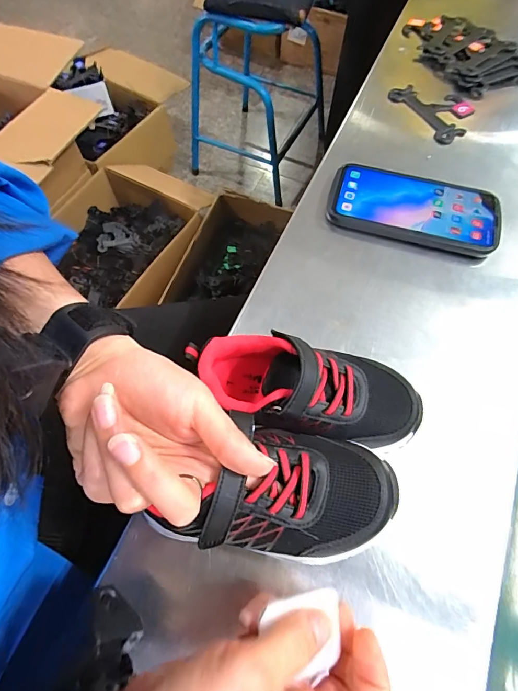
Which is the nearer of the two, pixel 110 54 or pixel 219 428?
pixel 219 428

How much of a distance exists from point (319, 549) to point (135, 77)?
4.698 ft

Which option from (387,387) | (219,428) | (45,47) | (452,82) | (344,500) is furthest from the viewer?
(45,47)

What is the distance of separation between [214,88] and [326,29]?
45.9 centimetres

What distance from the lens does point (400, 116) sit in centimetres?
48.3

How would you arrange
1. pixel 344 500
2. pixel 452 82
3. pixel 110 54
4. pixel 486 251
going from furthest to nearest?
1. pixel 110 54
2. pixel 452 82
3. pixel 486 251
4. pixel 344 500

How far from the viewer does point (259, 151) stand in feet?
4.430

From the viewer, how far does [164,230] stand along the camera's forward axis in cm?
104.4

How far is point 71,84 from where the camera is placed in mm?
1094

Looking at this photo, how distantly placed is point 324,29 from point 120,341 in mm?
1678

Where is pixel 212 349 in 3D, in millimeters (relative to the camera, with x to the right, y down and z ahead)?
(-33, 2, 281)

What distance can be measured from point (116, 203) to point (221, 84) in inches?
30.74

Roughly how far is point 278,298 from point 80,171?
0.937 metres

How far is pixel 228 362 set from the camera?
12.57 inches

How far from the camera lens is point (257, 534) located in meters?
0.237

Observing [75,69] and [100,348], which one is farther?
[75,69]

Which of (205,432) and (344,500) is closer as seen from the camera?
(205,432)

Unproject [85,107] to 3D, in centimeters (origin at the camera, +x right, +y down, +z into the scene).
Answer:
(-40.9, -55.9, 90.9)

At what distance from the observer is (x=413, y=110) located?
482mm

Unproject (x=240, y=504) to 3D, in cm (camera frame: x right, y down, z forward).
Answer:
(-1.1, 8.8, 22.9)

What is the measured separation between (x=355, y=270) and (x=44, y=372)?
0.917 ft

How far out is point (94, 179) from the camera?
106.3 centimetres

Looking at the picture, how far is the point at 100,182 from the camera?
1073 mm
